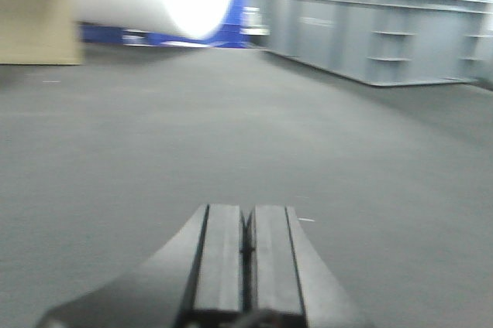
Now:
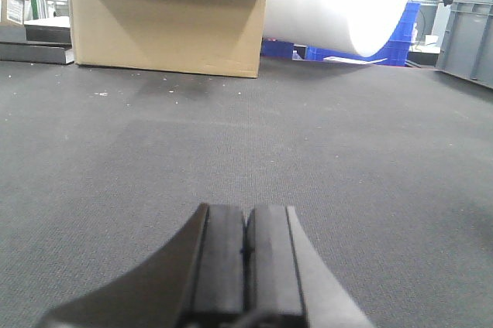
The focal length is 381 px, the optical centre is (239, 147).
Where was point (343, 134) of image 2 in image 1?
[153, 115]
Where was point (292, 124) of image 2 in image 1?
[103, 109]
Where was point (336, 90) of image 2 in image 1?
[162, 73]
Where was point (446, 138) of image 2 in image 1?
[250, 110]
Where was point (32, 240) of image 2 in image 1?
out of view
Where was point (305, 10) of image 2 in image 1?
out of view
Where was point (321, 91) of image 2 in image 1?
[146, 75]
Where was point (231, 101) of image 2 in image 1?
[39, 91]
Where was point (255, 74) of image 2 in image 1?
[77, 61]
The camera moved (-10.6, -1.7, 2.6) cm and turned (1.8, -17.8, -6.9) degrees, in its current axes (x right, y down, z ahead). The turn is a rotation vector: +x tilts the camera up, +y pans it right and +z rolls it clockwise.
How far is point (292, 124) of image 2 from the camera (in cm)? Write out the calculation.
Match in image 1: (103, 109)
Lens distortion: small
Without the rotation = (103, 109) rotated by (-1.8, 17.8, 6.9) degrees = (231, 115)
Parallax in x = 231 - 292 = -61 px
Pixels from centre = 231 - 239 = -8 px
Depth = (focal length * move right - pixels from centre * move ahead) / parallax = (381 * (-10.6) - (-8) * 2.6) / (-61) = (-4038.6 - (-20.8)) / (-61) = -4017.8 / (-61) = 65.9 cm
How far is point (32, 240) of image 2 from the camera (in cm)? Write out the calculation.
Match in image 1: out of view, so can't triangulate
Estimated depth ~ 31.5 cm
